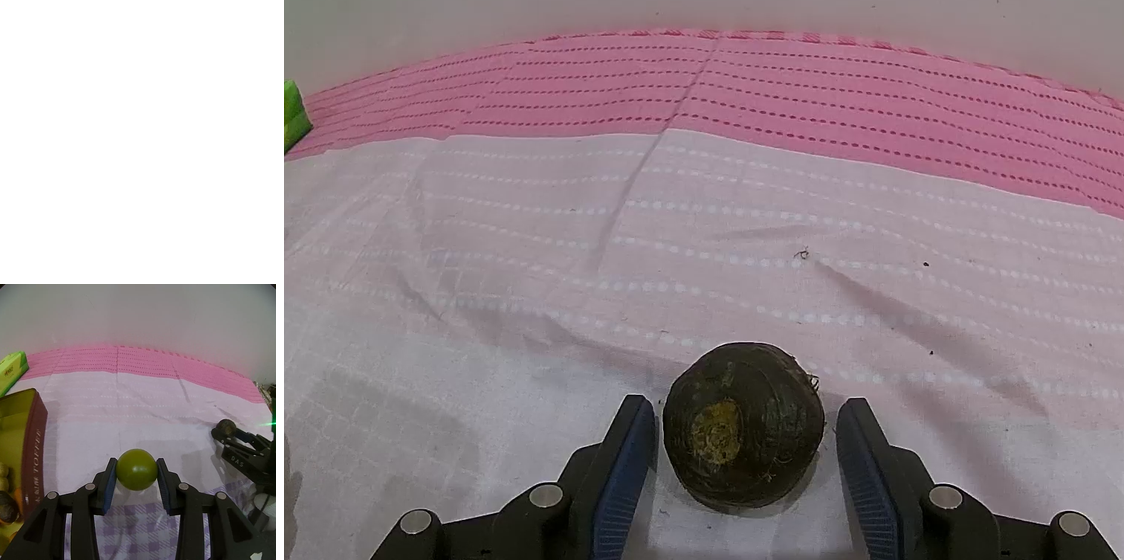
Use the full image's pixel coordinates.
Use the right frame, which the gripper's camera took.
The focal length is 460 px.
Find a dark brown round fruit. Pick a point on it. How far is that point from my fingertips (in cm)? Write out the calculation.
Where the fingertips would meet: at (745, 414), depth ≈ 12.9 cm
Dark brown round fruit: at (743, 433), depth ≈ 9.5 cm
Ahead = object depth − fingertip depth = 9.5 − 12.9 = -3.4 cm
Right of the fingertips ≈ -0.1 cm
Down from the fingertips ≈ -0.5 cm
Total distance = √(ahead² + right² + down²) = √((-3.4)² + (-0.1)² + (-0.5)²) = 3.4 cm
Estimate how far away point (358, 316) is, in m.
0.144
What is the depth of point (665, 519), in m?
0.103
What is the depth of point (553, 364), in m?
0.131
